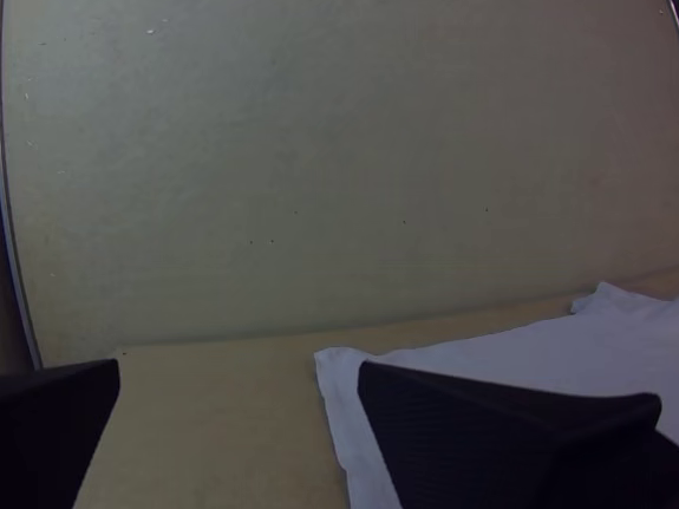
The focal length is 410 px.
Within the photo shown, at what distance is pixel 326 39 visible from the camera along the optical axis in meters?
0.527

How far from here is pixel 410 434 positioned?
82mm

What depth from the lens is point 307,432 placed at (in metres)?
0.304

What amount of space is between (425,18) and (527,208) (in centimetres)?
33.1

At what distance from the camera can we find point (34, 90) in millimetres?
454

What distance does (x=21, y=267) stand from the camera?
49.4cm

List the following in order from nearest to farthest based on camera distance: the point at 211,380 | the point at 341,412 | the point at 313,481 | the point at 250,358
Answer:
the point at 313,481
the point at 341,412
the point at 211,380
the point at 250,358

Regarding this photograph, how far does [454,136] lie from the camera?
578 mm

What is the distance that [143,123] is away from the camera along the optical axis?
499 millimetres

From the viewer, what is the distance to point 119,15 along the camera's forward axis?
46.3 cm

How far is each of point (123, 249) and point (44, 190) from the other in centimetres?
15.9

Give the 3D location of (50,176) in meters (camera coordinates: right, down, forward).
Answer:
(-0.415, -0.121, 0.482)

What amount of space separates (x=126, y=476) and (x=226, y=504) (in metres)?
0.082

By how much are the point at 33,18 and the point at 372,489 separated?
753 mm

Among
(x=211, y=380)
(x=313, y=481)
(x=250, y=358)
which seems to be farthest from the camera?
(x=250, y=358)

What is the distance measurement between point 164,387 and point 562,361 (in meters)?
0.431

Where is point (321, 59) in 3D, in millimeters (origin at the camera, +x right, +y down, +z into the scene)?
(-13, -273, 530)

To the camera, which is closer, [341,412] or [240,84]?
[341,412]

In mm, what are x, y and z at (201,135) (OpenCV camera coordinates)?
(-182, -165, 518)

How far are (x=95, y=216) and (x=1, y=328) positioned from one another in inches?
10.10

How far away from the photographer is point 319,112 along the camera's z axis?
541 mm

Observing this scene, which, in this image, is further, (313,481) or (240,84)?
(240,84)

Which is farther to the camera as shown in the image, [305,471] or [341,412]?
[341,412]
